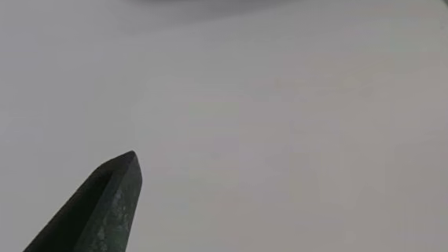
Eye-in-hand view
the surface at x=343, y=210 depth estimate (inches): 9
the surface at x=317, y=149 camera range (inches): 11
the surface at x=183, y=212 range from camera (inches): 10
real distance the surface at x=176, y=246 to the surface at x=317, y=149 (inches): 4
range to the surface at x=266, y=154 (inches): 11
camera range to the surface at x=346, y=152 (inches): 10
